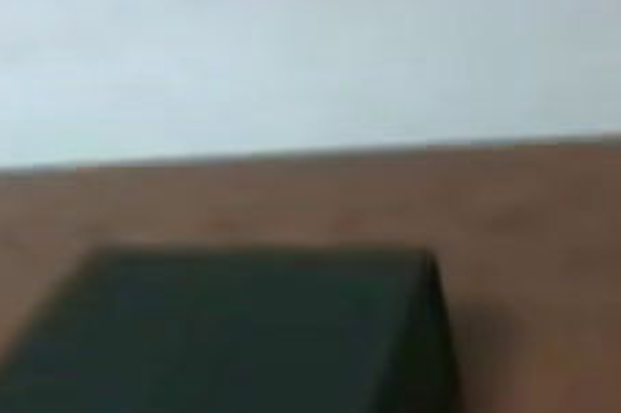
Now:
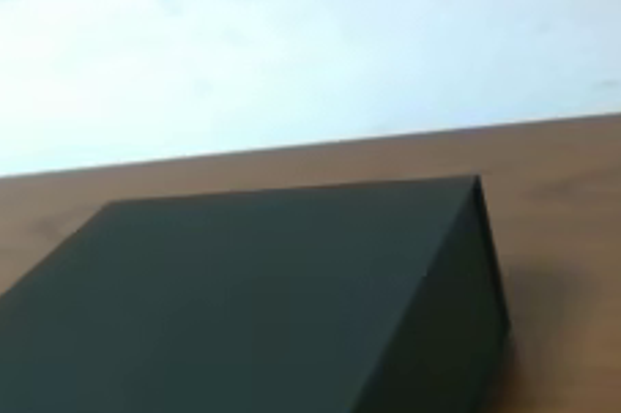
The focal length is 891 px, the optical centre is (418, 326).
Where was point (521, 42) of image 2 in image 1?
[464, 70]
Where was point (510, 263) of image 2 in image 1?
[456, 312]
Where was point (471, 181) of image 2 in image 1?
[426, 257]
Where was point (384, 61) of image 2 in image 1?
[335, 81]
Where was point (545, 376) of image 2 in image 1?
out of view
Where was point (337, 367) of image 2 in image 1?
out of view
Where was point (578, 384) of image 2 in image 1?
out of view
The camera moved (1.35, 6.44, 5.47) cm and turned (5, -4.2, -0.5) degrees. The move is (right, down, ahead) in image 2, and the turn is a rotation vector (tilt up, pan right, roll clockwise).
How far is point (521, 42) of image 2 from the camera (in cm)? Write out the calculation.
Match in image 1: (464, 70)
Lens distortion: small
With the camera's turn undone = (464, 70) rotated by (-5, 4.2, 0.5) degrees = (530, 152)
Shift in y = 152 − 42 = 110 px
Pixels from centre = 152 − 326 = -174 px
Depth = (focal length × move down − pixels from centre × move ahead) ÷ shift = (891 × 6.44 − (-174) × 5.47) ÷ 110 = (5738.04 − (-951.78)) ÷ 110 = 6689.82 ÷ 110 = 60.8 cm
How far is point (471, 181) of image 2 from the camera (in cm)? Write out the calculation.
Match in image 1: (426, 257)
Lens distortion: small
With the camera's turn undone = (426, 257) rotated by (-5, 4.2, 0.5) degrees = (492, 335)
Shift in y = 335 − 181 = 154 px
Pixels from centre = 335 − 326 = 9 px
Depth = (focal length × move down − pixels from centre × move ahead) ÷ shift = (891 × 6.44 − 9 × 5.47) ÷ 154 = (5738.04 − 49.23) ÷ 154 = 5688.81 ÷ 154 = 36.9 cm
